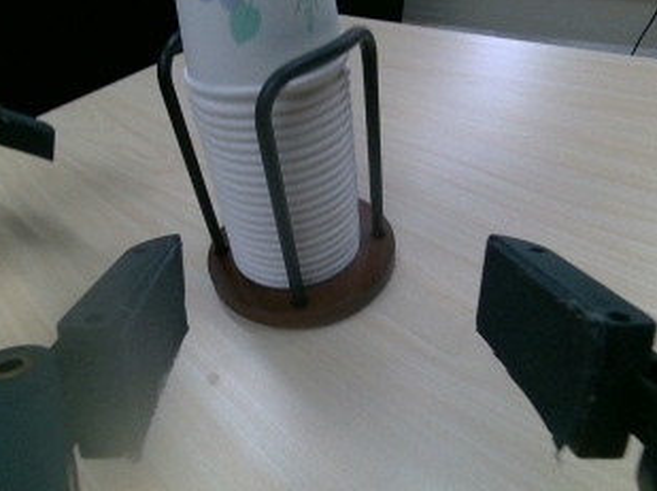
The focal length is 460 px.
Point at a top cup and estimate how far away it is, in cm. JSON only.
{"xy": [254, 22], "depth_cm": 16.1}
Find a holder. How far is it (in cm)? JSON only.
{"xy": [298, 307], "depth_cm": 22.7}
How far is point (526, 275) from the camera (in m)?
0.083
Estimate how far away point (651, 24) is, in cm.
126.4
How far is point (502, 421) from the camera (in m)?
0.184
